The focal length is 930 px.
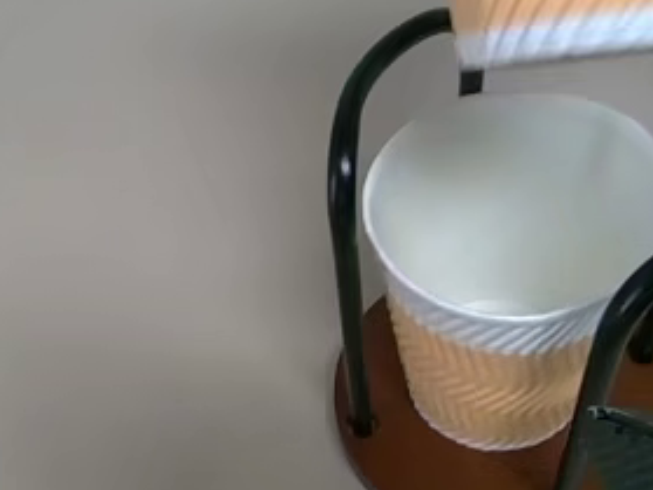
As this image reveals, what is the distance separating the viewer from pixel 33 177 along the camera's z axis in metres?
0.392

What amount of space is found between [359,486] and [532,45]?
0.565 ft

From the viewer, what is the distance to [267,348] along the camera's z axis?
1.076 feet

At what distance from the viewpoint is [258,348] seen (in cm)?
32.8

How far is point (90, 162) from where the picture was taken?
39.4cm

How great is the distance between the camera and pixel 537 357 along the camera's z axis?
0.243m

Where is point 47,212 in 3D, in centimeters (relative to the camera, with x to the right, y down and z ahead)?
(-11.6, -1.4, 37.9)

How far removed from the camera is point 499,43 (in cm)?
16.5

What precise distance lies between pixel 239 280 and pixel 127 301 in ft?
0.143

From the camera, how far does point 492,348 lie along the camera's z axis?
9.49 inches

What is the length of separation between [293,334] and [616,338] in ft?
0.474

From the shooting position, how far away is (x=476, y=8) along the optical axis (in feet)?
0.542

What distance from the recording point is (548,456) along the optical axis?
0.291m

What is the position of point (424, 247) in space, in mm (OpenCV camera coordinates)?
(26, 1, 261)

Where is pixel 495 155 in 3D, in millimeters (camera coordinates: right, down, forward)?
(45, -23, 267)
